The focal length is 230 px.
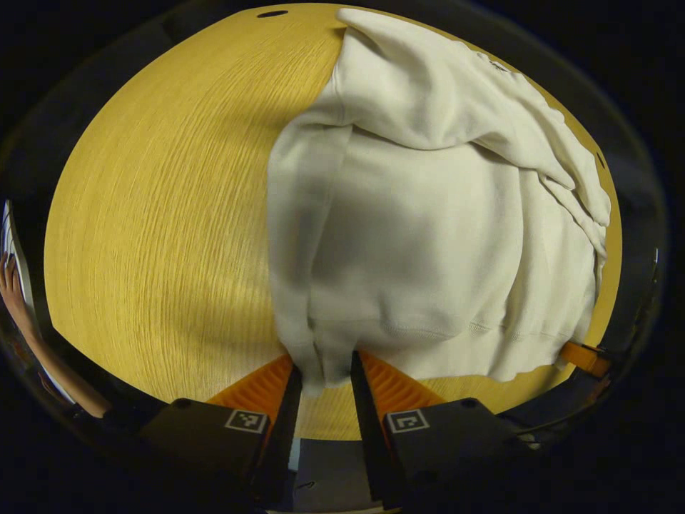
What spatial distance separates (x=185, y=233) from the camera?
11.9 centimetres

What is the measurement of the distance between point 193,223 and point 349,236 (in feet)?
0.321

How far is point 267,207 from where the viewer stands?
124 mm

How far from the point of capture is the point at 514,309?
142 mm

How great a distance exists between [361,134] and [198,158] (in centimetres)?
10.7

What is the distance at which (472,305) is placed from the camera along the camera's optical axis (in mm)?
139

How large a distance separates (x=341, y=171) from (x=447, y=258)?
0.088 metres

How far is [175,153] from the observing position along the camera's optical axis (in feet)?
0.366

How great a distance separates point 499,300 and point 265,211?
0.181 m

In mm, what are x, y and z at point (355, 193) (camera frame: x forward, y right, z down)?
(127, 8, -42)

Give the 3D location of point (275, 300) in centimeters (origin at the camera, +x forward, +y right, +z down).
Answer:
(12.8, -3.9, 2.9)

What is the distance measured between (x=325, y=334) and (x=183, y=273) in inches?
4.03

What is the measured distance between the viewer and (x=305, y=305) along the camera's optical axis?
0.131 metres

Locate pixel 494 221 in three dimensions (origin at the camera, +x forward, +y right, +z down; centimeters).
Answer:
(13.8, 11.0, -3.0)

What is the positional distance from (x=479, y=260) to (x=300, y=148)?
142 millimetres

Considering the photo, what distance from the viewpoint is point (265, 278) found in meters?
0.128

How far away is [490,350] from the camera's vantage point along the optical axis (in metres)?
0.152

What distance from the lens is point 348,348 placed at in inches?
5.43
